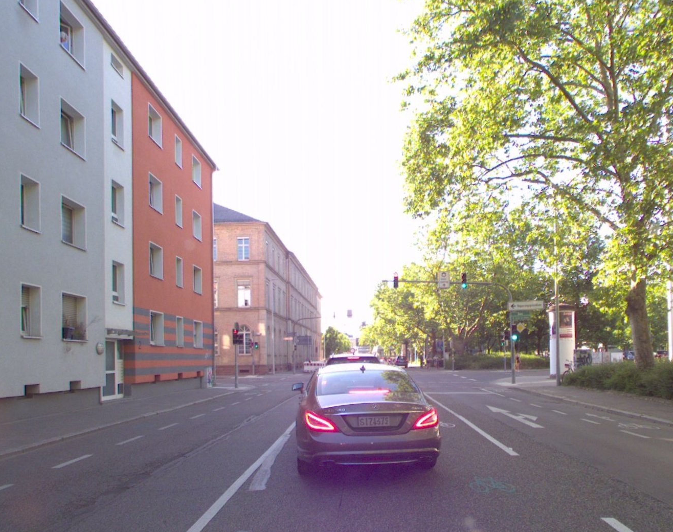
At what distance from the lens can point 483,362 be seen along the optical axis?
47.7 meters

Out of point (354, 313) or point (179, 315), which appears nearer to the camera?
point (179, 315)

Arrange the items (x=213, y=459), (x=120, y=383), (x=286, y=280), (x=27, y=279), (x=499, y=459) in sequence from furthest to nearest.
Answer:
1. (x=286, y=280)
2. (x=120, y=383)
3. (x=27, y=279)
4. (x=213, y=459)
5. (x=499, y=459)

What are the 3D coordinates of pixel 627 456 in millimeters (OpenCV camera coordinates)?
(4356, 2790, 6882)

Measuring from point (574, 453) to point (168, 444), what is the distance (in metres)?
7.08

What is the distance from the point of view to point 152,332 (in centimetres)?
2097

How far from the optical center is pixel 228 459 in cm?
734

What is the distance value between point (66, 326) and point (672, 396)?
1765 cm

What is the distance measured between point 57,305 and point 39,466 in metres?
7.57

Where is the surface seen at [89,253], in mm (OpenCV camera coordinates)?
(-7625, -279, 15975)

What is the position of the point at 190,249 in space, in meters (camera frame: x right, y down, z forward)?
(-7.14, -0.66, 25.18)

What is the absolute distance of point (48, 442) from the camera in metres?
9.54

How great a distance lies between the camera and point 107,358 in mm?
16684

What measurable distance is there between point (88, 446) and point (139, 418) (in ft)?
14.4

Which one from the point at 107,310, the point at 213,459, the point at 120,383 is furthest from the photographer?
the point at 120,383

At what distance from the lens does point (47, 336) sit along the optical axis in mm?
13556

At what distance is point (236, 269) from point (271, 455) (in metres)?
39.2

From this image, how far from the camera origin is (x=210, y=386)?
26211mm

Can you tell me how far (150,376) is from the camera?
63.8 ft

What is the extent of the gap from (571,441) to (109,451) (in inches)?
320

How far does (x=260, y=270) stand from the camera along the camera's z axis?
4557cm

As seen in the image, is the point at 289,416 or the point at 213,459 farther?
the point at 289,416

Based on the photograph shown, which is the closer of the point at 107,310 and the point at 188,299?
the point at 107,310
